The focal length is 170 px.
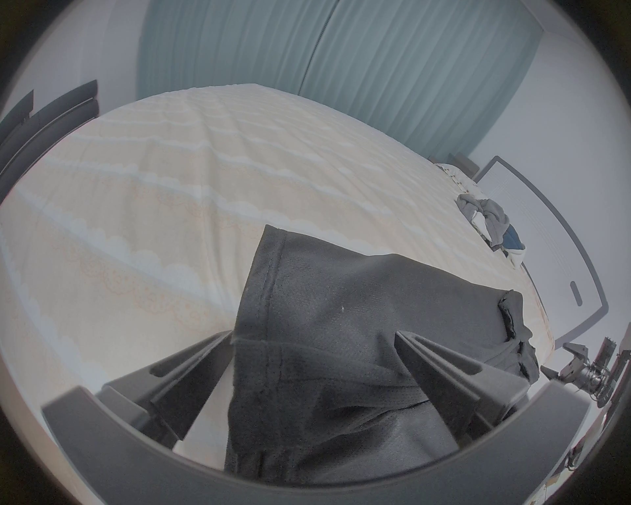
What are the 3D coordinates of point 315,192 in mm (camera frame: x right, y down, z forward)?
(1, -67, 186)

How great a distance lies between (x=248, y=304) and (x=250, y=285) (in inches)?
0.49

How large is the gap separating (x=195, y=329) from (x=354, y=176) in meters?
0.271

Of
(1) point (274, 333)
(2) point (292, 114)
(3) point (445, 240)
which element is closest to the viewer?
(1) point (274, 333)

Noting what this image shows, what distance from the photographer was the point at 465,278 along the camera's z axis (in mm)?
215

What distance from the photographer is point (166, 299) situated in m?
0.076

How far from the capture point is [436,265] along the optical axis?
19.7 centimetres

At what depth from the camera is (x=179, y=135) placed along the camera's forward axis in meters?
0.168

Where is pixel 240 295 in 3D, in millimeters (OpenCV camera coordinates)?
(-44, 25, 96)

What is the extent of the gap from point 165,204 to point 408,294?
21.5 centimetres

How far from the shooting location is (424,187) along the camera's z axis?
1.350ft

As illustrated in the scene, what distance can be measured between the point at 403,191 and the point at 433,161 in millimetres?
1615

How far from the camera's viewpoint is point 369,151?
401 millimetres

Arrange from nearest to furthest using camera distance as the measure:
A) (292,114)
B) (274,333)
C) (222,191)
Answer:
1. (274,333)
2. (222,191)
3. (292,114)

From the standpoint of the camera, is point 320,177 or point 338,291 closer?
point 338,291

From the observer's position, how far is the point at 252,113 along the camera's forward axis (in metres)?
0.302

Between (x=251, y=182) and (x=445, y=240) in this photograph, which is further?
(x=445, y=240)

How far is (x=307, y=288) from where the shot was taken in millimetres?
107

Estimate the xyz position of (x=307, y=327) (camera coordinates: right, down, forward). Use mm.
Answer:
(-4, 43, 93)

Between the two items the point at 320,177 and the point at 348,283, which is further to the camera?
the point at 320,177

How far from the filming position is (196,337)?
73 mm

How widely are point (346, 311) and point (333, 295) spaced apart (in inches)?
0.53

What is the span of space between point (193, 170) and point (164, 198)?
0.152 ft
